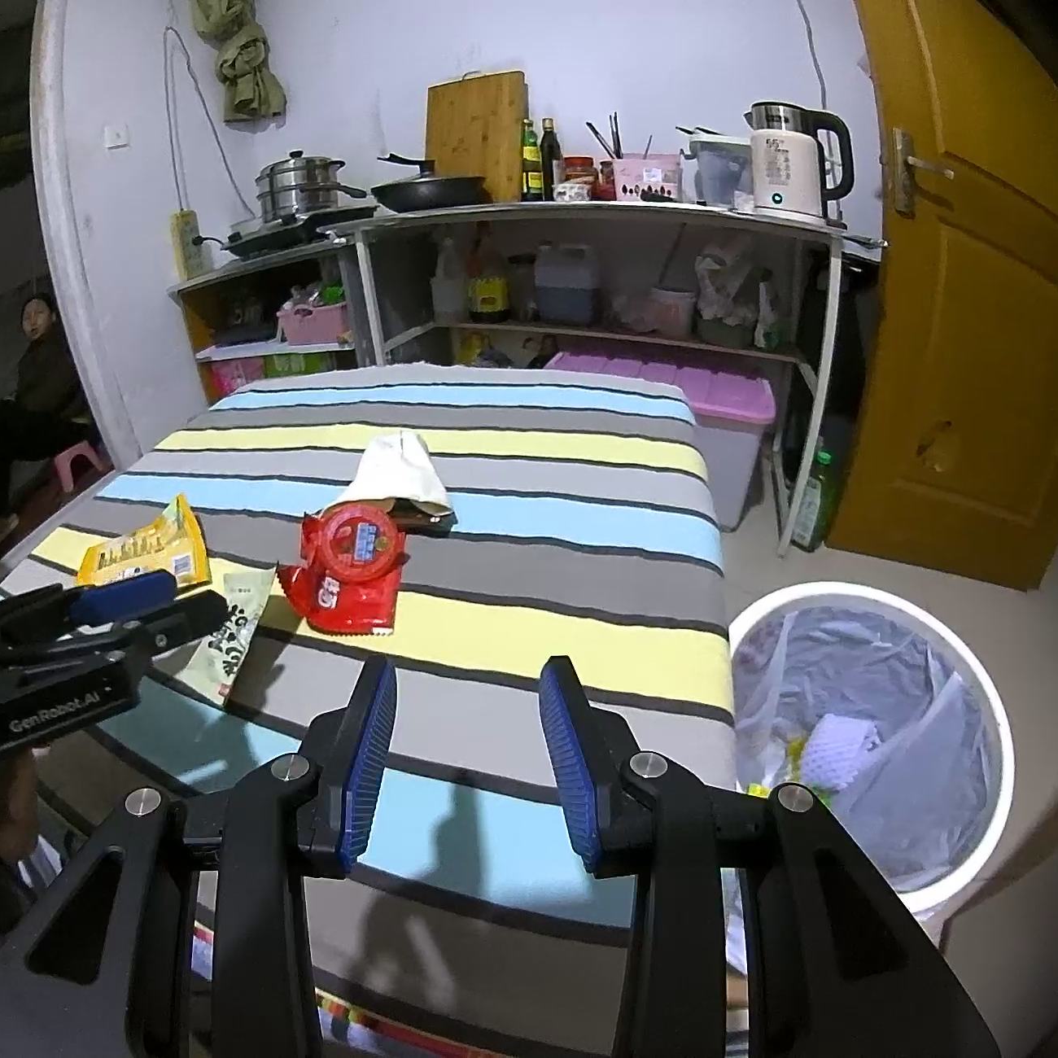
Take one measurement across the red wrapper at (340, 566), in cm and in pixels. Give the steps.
Actual size ≈ 7.2 cm
Opposite edges: (330, 632), (351, 504)
Apparent size = √((351 − 330)² + (632 − 504)²) = 130 px
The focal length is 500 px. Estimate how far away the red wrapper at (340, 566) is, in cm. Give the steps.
Depth = focal length × actual size / apparent size = 500 × 7.2 / 130 = 27.7 cm
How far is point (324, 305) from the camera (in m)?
1.115
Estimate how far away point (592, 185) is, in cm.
95.5
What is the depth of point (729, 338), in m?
1.012
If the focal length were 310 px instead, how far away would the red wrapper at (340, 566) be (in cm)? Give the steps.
Depth = focal length × actual size / apparent size = 310 × 7.2 / 130 = 17.2 cm
